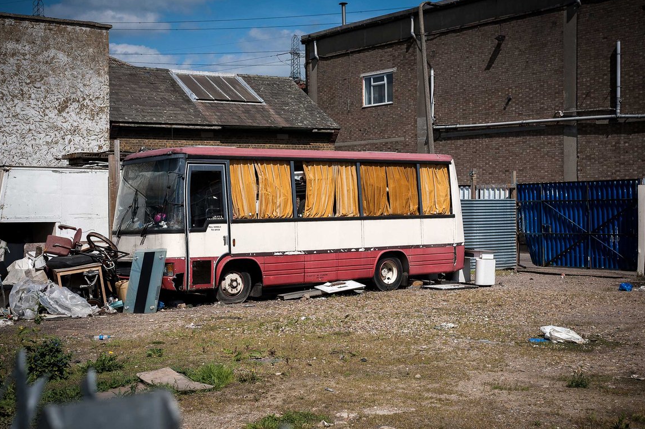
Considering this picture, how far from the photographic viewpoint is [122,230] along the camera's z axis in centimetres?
1343

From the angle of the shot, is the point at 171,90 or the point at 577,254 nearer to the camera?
the point at 577,254

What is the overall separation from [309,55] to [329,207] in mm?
19403

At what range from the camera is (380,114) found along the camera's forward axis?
29560 millimetres

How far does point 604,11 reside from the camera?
22771 millimetres

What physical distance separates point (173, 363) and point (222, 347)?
3.30 feet

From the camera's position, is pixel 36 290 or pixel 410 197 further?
pixel 410 197

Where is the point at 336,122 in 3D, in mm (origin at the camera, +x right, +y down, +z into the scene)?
(599, -4073, 29820)

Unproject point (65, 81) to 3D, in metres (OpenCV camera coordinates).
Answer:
(-7.86, -4.06, 20.59)

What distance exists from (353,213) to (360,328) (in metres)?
4.97

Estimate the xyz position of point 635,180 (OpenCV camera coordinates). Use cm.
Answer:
(795, -88, 1715)

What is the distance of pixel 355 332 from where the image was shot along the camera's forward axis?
387 inches

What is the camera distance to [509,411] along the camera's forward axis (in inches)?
232

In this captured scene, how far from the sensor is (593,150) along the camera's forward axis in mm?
23124

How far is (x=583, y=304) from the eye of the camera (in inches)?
489

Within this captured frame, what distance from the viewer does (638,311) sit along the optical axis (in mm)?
11553

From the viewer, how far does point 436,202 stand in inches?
638

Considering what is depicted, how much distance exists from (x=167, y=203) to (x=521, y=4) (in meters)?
17.5

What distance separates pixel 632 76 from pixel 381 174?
11712mm

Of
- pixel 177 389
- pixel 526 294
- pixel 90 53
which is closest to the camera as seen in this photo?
pixel 177 389

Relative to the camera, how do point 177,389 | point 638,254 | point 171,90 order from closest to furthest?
1. point 177,389
2. point 638,254
3. point 171,90

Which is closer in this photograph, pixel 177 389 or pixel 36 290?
pixel 177 389

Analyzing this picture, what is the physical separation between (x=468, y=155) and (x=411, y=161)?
11.4m
